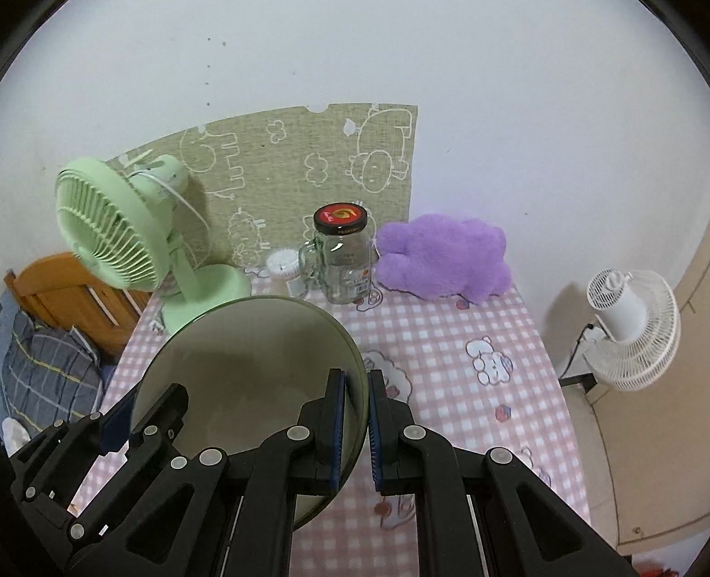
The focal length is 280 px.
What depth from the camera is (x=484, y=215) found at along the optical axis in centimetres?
44.6

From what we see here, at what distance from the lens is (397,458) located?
68 millimetres

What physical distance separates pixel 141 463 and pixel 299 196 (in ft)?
1.37

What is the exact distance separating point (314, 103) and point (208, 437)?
1.304 feet

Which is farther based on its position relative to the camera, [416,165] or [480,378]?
[416,165]

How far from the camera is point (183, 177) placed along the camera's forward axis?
33.3cm

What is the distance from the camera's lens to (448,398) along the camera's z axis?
31.5cm

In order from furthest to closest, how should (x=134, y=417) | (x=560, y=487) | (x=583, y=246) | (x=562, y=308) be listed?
(x=562, y=308) > (x=583, y=246) > (x=560, y=487) > (x=134, y=417)

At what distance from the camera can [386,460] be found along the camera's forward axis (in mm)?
67

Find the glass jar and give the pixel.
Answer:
[344, 259]

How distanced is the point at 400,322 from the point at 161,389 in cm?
33.6

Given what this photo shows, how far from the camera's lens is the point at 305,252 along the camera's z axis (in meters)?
0.38

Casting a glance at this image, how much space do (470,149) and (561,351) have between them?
786 millimetres

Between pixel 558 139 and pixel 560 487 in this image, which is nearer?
pixel 560 487

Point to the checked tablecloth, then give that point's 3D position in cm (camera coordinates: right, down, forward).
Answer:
[446, 341], at (13.0, 7.4, 38.0)

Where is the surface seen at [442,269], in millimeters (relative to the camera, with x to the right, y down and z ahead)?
(129, -29, 403)

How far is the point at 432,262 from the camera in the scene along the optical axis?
407mm

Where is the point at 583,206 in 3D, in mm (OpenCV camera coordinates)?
(462, -176, 411)

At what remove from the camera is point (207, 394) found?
0.14 meters
